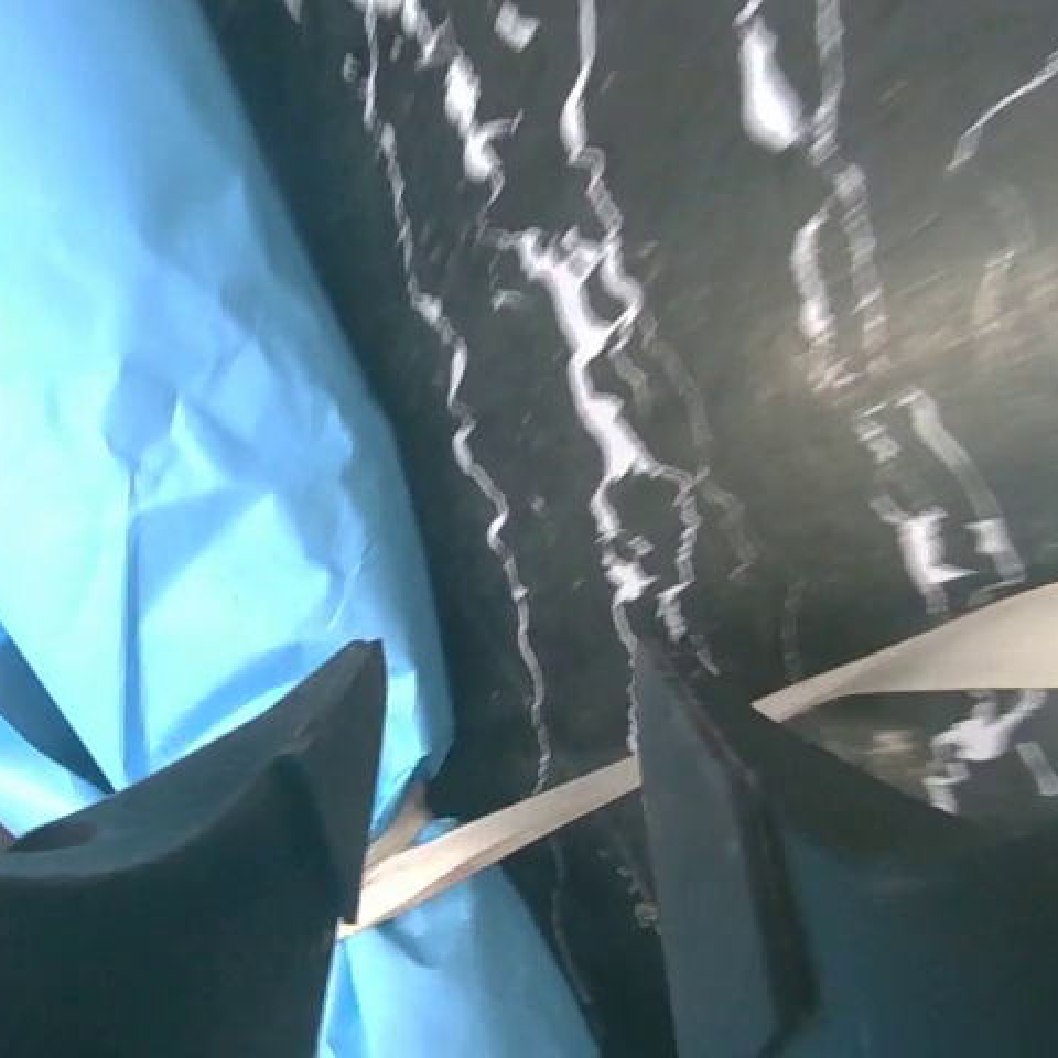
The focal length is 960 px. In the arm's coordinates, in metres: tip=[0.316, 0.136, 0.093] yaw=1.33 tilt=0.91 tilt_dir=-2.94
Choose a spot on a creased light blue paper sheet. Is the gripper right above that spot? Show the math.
Creased light blue paper sheet: pixel (102, 497)
Spot straight below the gripper: (655, 588)
Offset right in the image ≈ -0.097 m
Offset up in the image ≈ 0.022 m
Image right, in the arm's axes = (cos(yaw), sin(yaw)) = (cos(1.33), sin(1.33)) = (0.238, 0.971)
Image up, in the arm's axes = (-sin(yaw), cos(yaw)) = (-0.971, 0.238)
Move = offset right · image right + offset up · image up = -0.097 · (0.238, 0.971) + 0.022 · (-0.971, 0.238) = (-0.044, -0.089) m
New position = tip + move = (0.316, 0.136) + (-0.044, -0.089) = (0.272, 0.047) m
Distance to move = √((-0.044)² + (-0.089)²) = 0.099 m
Lined up (within 0.02 m)? 0.099 ≥ 0.02, so no
